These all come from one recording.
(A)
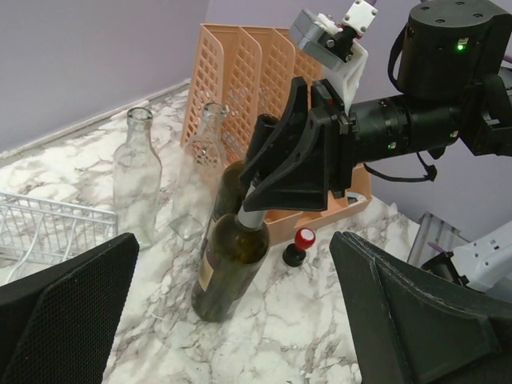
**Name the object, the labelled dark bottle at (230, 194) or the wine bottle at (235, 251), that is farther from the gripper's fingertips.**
The labelled dark bottle.

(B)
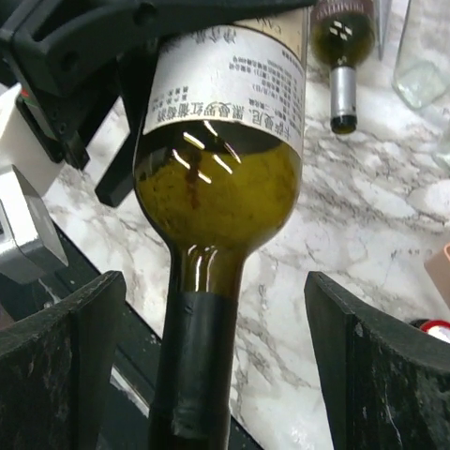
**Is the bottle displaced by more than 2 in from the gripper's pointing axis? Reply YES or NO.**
NO.

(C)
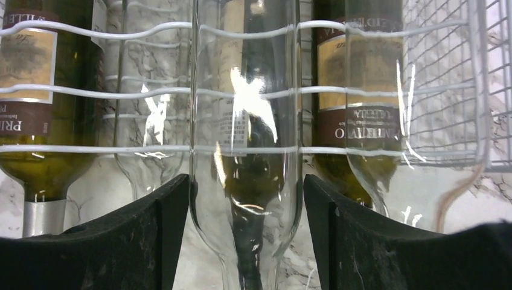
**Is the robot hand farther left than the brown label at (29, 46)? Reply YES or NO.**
NO.

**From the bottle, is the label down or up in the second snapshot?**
Up.

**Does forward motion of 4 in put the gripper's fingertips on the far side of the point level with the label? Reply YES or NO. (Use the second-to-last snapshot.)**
YES.

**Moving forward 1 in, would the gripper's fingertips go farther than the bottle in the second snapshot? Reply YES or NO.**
NO.

